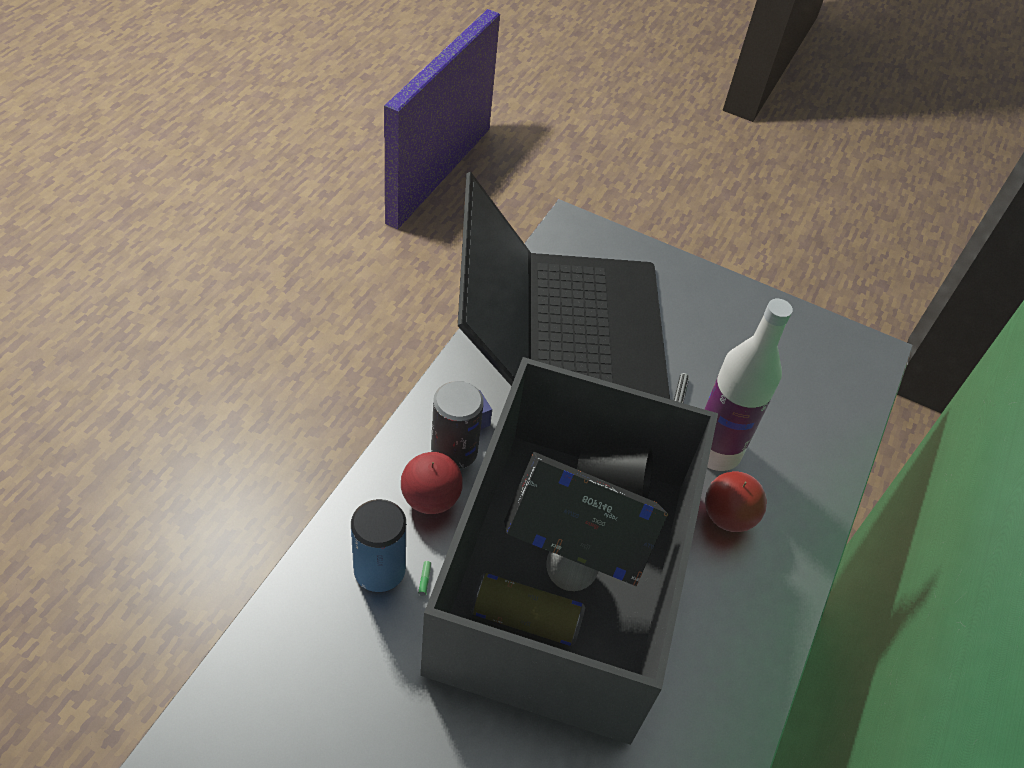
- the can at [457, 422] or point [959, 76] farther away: Point [959, 76]
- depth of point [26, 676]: 1.79 meters
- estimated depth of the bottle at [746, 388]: 1.26 meters
